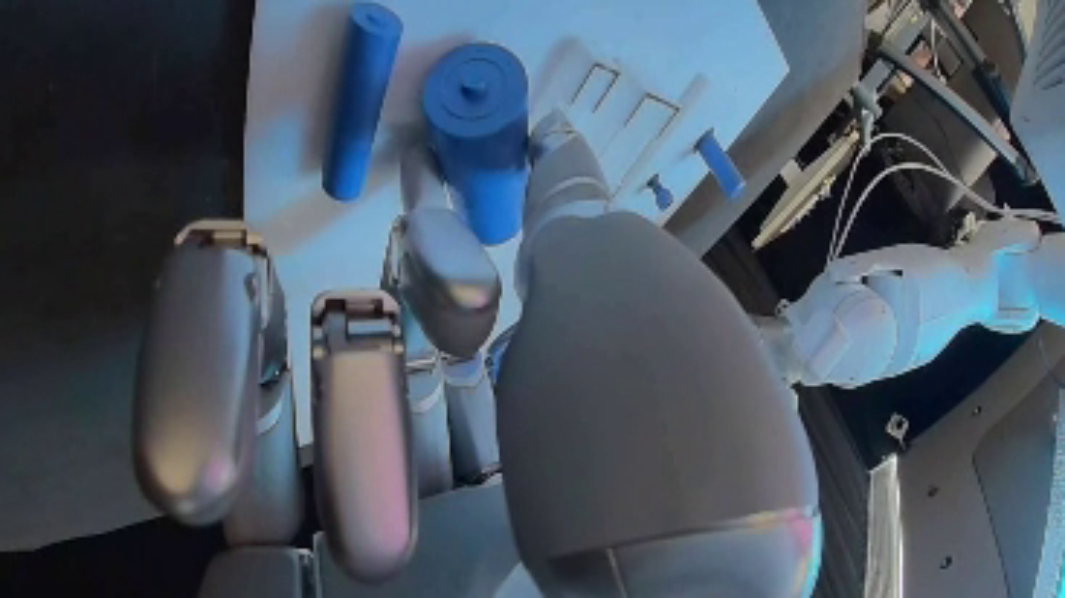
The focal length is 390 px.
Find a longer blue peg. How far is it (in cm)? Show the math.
Pixel: (361, 94)
Edges: (342, 202), (378, 5)
Size in pixels = √((378 - 342)² + (202 - 5)²) = 200 px
True size ≈ 5.2 cm
Depth = focal length × true size / size in pixels = 390 × 5.2 / 200 = 10.1 cm
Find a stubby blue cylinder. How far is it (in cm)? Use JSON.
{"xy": [477, 108], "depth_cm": 11.6}
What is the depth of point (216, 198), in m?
0.11
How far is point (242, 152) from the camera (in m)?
0.10
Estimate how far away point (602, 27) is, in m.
0.14
